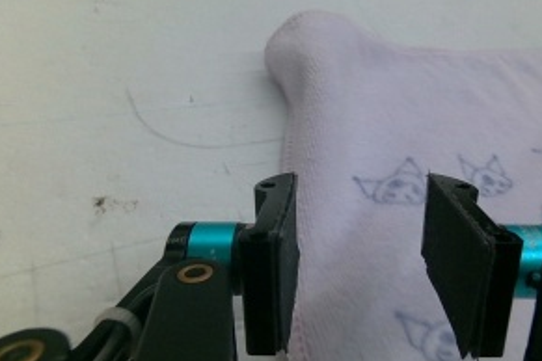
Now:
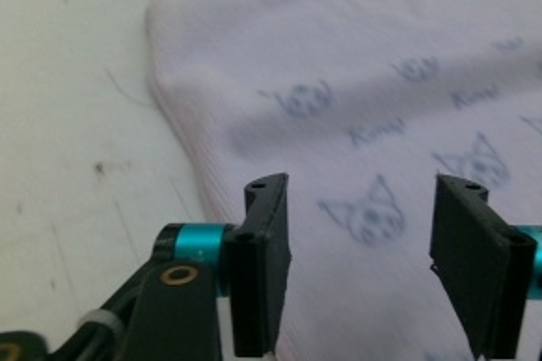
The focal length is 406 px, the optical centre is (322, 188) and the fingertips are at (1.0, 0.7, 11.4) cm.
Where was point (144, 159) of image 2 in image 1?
[153, 199]
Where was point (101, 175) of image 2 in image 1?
[100, 212]
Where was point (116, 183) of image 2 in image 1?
[116, 223]
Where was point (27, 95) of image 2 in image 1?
[33, 104]
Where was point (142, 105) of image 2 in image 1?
[160, 137]
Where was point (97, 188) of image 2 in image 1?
[93, 226]
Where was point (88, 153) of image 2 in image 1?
[90, 183]
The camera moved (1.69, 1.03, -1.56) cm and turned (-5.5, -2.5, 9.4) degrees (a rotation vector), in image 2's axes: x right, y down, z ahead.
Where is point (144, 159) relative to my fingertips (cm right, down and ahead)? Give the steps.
In image 1: (153, 199)
Lens distortion: small
Without the rotation = (153, 199) rotated by (5.5, 2.5, -9.4) degrees = (174, 186)
Shift in x = 174 - 144 = 30 px
Pixels from centre = 174 - 322 = -148 px
Depth = (focal length · move right - pixels from centre · move ahead) / shift = (406 · 1.69 - (-148) · (-1.56)) / 30 = (686.14 - 230.88) / 30 = 455.26 / 30 = 15.2 cm
Right of the camera = (x - centre x) · depth / focal length = (144 - 322) · 15.2 / 406 = -6.7 cm
Down from the camera = (y - centre y) · depth / focal length = (159 - 188) · 15.2 / 406 = -1.1 cm
From the fingertips = (right, down, depth) - fingertips = (-6.7, -1.1, 15.2) - (1.0, 0.7, 11.4) = (-7.7, -1.8, 3.8) cm
Would the fingertips close on that exact spot? no
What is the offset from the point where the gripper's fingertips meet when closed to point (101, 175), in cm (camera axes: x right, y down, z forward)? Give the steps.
In image 1: (100, 212)
Lens distortion: small
Without the rotation = (100, 212) rotated by (5.5, 2.5, -9.4) degrees = (127, 207)
Shift in y = 207 - 175 = 32 px
Pixels from centre = 207 - 188 = 19 px
Depth = (focal length · move down - pixels from centre · move ahead) / shift = (406 · 1.03 - 19 · (-1.56)) / 32 = (418.18 - (-29.64)) / 32 = 447.82 / 32 = 14.0 cm
Right of the camera = (x - centre x) · depth / focal length = (101 - 322) · 14.0 / 406 = -7.6 cm
Down from the camera = (y - centre y) · depth / focal length = (175 - 188) · 14.0 / 406 = -0.4 cm
From the fingertips = (right, down, depth) - fingertips = (-7.6, -0.4, 14.0) - (1.0, 0.7, 11.4) = (-8.6, -1.1, 2.6) cm
Would the fingertips close on that exact spot? no
